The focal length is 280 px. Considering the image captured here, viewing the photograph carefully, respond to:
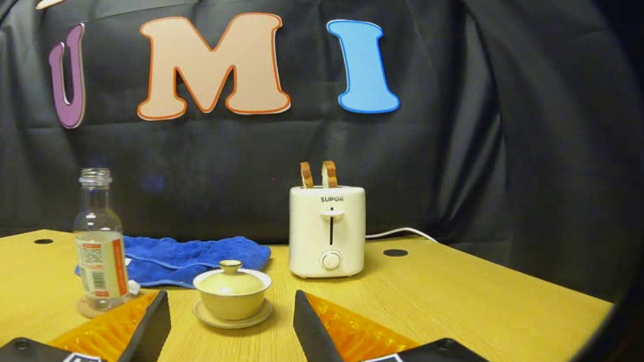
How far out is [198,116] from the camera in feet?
1.919

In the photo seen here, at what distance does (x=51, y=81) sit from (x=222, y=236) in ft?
2.496

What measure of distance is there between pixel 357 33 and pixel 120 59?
651 mm

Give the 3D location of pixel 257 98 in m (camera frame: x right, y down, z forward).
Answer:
(-0.146, -0.225, 0.613)

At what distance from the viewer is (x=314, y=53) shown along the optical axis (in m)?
0.639

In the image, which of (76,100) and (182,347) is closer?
(182,347)

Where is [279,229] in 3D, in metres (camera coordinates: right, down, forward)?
(-0.104, 0.139, 0.681)

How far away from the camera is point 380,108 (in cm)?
67.6

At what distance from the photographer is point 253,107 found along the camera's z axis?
614 millimetres

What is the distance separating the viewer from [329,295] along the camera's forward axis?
38.8 cm

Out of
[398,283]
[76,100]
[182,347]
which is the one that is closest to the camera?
[182,347]

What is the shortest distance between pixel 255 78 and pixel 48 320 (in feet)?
2.218

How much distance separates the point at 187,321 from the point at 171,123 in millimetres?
515

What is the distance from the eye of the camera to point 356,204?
0.443 meters

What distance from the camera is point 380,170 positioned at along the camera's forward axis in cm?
68.9

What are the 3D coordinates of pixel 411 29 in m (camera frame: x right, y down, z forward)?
(0.312, -0.499, 0.690)

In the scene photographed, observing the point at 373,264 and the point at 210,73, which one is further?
the point at 210,73

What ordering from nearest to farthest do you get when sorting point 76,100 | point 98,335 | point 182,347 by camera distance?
point 98,335 < point 182,347 < point 76,100

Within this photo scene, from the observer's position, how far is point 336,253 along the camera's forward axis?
43.6 centimetres

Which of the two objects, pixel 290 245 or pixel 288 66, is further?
pixel 288 66

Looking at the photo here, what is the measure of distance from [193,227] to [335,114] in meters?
0.485

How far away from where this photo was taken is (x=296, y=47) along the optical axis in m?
0.624

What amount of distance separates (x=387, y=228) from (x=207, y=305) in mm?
545
